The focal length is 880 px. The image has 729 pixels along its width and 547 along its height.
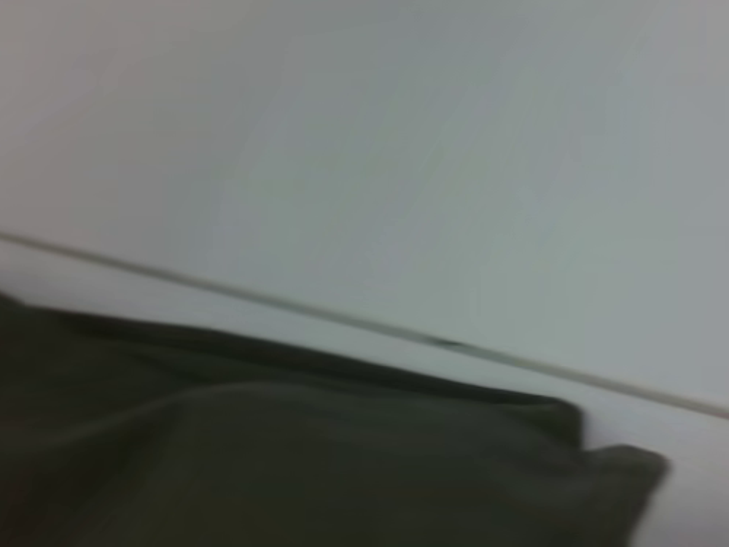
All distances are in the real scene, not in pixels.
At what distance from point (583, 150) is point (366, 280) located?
4.58 inches

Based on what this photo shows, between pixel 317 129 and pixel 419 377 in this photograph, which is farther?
pixel 317 129

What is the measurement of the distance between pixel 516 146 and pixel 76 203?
0.182 m

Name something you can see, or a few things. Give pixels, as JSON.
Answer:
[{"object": "shirt", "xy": [225, 485]}]

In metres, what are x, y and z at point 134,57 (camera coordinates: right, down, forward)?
(-0.105, -0.099, 0.410)

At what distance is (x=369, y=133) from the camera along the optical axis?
381 mm

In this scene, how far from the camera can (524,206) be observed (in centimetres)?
35.7

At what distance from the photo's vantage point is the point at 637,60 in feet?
1.350

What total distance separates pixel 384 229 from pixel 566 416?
0.103m

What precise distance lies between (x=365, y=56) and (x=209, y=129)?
8.3cm

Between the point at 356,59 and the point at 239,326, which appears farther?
the point at 356,59

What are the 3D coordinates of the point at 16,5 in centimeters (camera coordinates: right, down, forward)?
(-16.6, -12.8, 43.1)

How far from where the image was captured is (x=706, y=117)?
0.388 metres

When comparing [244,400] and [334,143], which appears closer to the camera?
[244,400]

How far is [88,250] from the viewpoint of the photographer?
0.343 m

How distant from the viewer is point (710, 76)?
1.328 feet

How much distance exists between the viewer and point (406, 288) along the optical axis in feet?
1.090

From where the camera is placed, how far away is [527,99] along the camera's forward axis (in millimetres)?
395
